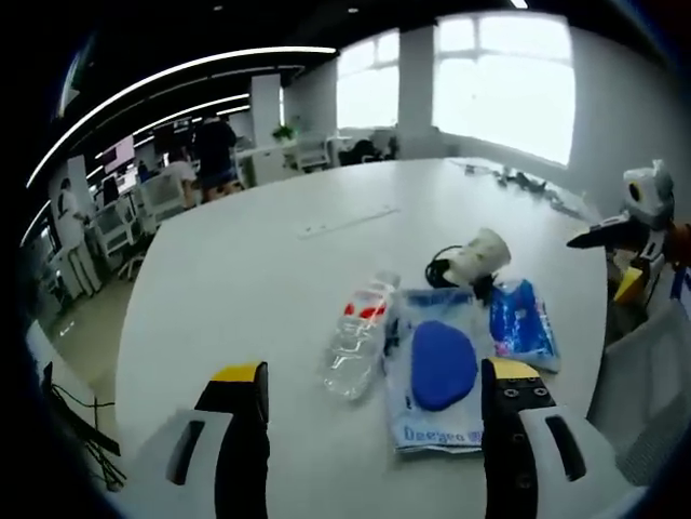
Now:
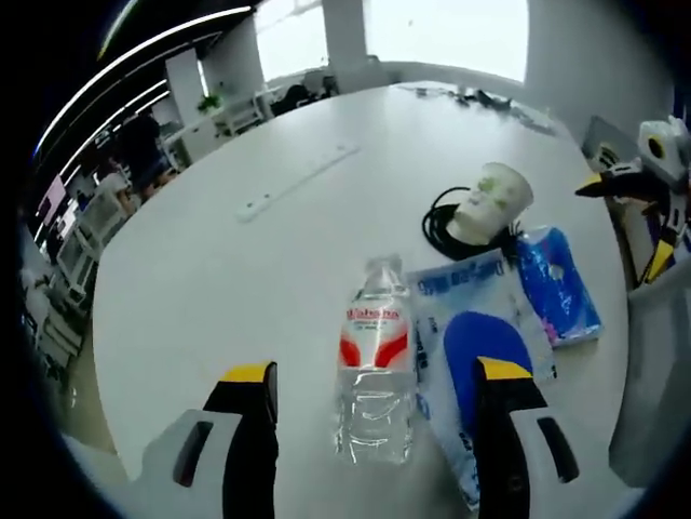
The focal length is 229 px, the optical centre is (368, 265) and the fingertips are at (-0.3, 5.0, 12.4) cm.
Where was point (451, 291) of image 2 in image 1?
[429, 307]
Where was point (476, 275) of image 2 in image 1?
[450, 300]
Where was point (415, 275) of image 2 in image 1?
[407, 292]
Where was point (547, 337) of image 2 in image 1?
[495, 351]
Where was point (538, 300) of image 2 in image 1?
[498, 328]
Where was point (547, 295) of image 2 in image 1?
[506, 324]
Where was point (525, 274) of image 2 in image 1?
[492, 309]
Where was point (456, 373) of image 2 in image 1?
[415, 355]
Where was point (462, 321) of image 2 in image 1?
[431, 326]
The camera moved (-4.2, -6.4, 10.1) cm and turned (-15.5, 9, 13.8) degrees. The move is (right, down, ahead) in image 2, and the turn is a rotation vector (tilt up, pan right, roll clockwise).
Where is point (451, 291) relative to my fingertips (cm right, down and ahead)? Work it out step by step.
Match in image 1: (429, 307)
Lens distortion: small
Without the rotation = (429, 307) rotated by (15.5, -9, -13.8) degrees = (392, 234)
Disparity in x = 392 - 451 = -59 px
Pixels from centre = 392 - 368 = 24 px
Depth = (focal length * move right - pixels from centre * move ahead) / disparity = (229 * (-4.2) - 24 * 10.1) / (-59) = (-961.8 - 242.4) / (-59) = -1204.2 / (-59) = 20.4 cm
Right of the camera: about 7.8 cm
Down from the camera: about 2.4 cm
From the fingertips = (right, down, depth) - fingertips = (7.8, 2.4, 20.4) - (-0.3, 5.0, 12.4) = (8.1, -2.6, 8.0) cm
Would closing now pinch that exact spot? no
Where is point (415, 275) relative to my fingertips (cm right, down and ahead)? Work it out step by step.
Match in image 1: (407, 292)
Lens distortion: small
Without the rotation = (407, 292) rotated by (15.5, -9, -13.8) degrees = (369, 224)
Disparity in y = 224 - 275 = -51 px
Pixels from centre = 224 - 265 = -41 px
Depth = (focal length * move down - pixels from centre * move ahead) / disparity = (229 * (-6.4) - (-41) * 10.1) / (-51) = (-1465.6 - (-414.1)) / (-51) = -1051.5 / (-51) = 20.6 cm
Right of the camera = (x - centre x) * depth / focal length = (415 - 368) * 20.6 / 229 = 4.2 cm
Down from the camera = (y - centre y) * depth / focal length = (275 - 265) * 20.6 / 229 = 0.9 cm
From the fingertips = (right, down, depth) - fingertips = (4.2, 0.9, 20.6) - (-0.3, 5.0, 12.4) = (4.5, -4.1, 8.2) cm
Would closing now pinch that exact spot? no
